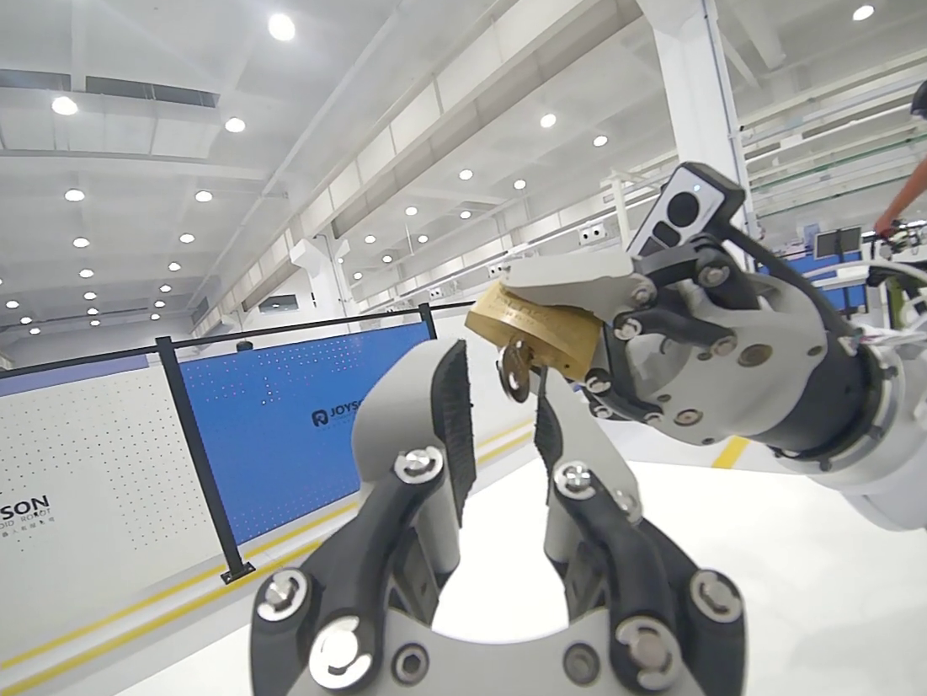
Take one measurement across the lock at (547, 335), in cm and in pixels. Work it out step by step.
Actual size ≈ 4.6 cm
Edge pixels: (471, 308), (593, 352)
Size in the image = sqrt((593 - 471)^2 + (352 - 308)^2) = 130 px
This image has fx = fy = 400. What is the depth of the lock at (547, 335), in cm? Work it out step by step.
Distance from the camera = focal length * actual size / size in the image = 400 * 4.6 / 130 = 14.2 cm
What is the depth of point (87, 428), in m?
1.521
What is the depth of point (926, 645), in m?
0.256
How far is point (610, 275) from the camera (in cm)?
13.7
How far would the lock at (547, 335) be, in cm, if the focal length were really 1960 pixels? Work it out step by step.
Distance from the camera = focal length * actual size / size in the image = 1960 * 4.6 / 130 = 69.4 cm
